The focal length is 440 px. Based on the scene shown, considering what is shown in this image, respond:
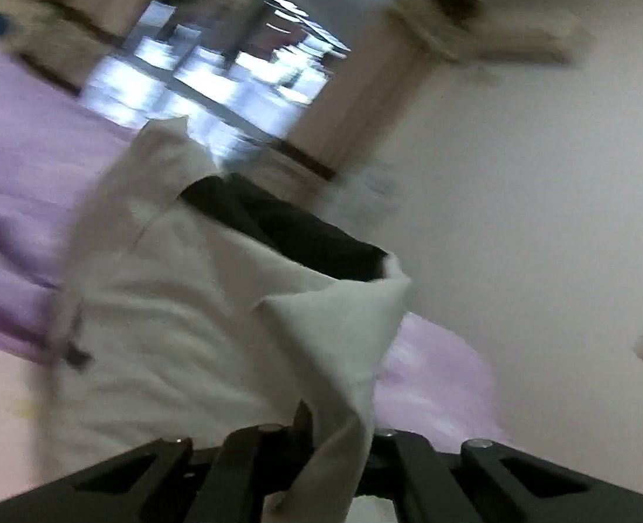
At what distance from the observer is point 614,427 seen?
3.598 ft

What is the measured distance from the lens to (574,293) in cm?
143.5

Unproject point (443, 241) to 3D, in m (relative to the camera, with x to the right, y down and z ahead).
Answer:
(0.605, -0.109, 2.117)

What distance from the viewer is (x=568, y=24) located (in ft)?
5.714

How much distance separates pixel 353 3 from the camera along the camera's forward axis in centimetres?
280.8

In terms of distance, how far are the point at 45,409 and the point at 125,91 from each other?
3691mm

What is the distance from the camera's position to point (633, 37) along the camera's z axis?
150.9cm

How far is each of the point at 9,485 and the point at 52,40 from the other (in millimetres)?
2156

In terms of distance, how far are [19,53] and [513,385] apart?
2.612 meters

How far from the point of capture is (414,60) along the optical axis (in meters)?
2.581

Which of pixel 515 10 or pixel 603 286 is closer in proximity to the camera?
pixel 603 286

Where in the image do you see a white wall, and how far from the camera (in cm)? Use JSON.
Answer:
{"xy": [591, 185], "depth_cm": 153.7}

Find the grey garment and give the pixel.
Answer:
(165, 297)

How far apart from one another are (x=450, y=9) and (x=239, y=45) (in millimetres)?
1449

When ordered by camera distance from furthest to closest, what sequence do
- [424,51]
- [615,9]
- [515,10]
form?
1. [424,51]
2. [515,10]
3. [615,9]

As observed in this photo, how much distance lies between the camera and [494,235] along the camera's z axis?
1872 mm

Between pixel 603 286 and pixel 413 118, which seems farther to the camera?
pixel 413 118

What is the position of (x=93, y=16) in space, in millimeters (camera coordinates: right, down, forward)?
(-1123, -1234, 1681)

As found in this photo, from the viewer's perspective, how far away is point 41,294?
0.352 meters
